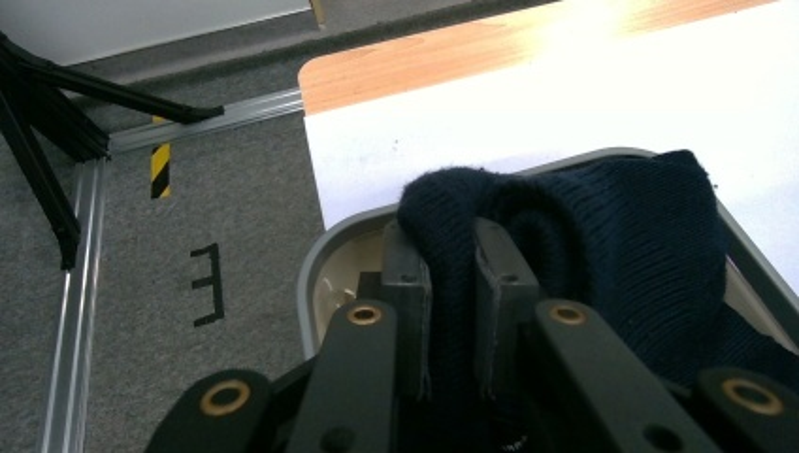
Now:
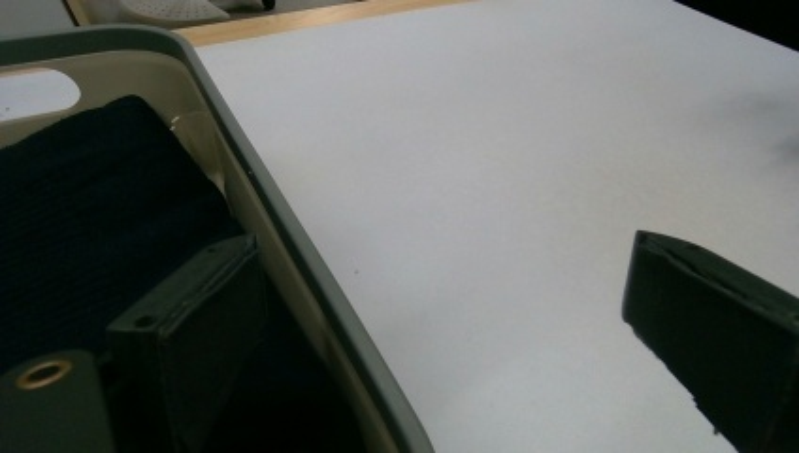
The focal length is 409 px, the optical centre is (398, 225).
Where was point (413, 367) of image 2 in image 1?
out of view
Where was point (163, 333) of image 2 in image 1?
on the gripper
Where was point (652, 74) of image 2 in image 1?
out of view
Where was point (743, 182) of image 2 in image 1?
out of view
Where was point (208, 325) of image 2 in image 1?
on the gripper
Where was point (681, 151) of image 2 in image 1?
out of view
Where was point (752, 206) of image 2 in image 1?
out of view
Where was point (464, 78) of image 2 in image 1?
out of view
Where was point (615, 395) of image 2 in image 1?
out of view
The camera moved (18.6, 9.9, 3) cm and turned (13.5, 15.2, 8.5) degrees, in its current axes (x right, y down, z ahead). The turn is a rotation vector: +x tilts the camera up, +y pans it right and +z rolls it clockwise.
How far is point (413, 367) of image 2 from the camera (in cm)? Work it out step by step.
Match in image 1: out of view, so can't triangulate
Depth ≈ 18.5 cm
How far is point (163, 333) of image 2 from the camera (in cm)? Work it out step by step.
Match in image 1: it moves with the camera, so can't triangulate
Depth ≈ 5.9 cm
